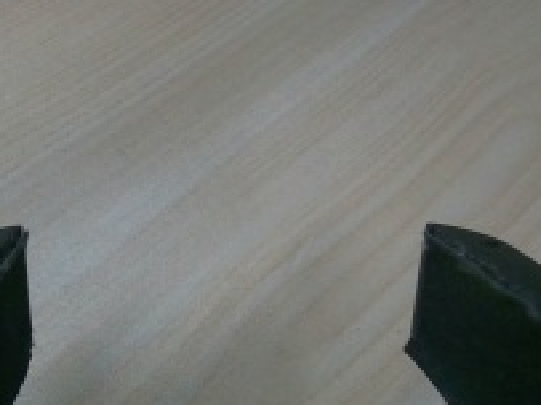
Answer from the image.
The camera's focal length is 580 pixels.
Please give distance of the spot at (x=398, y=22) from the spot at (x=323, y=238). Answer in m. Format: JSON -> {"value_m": 0.080}
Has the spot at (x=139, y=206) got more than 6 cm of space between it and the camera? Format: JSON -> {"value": true}
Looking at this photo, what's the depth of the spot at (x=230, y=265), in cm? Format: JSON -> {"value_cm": 13.6}
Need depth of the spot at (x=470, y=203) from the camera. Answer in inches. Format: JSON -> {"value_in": 6.3}
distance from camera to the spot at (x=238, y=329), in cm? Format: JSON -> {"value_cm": 12.9}
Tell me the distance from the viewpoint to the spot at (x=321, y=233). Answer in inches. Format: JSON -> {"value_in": 5.7}
